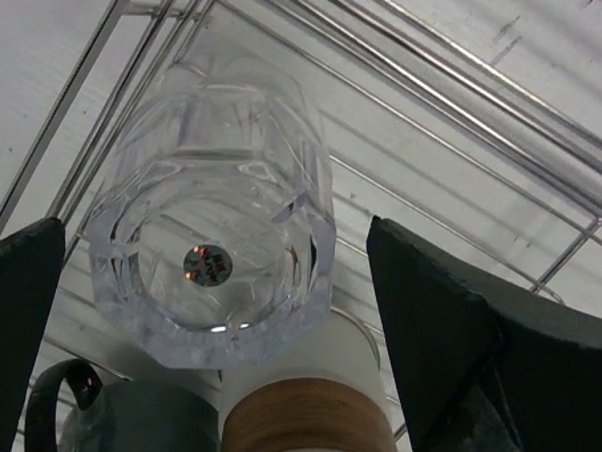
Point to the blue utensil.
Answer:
There isn't a blue utensil in this view.
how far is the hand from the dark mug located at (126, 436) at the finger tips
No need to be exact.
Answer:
The dark mug located at (126, 436) lies roughly 5 inches from the fingertips.
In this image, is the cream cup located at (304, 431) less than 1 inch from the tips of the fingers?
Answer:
no
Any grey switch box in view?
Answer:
no
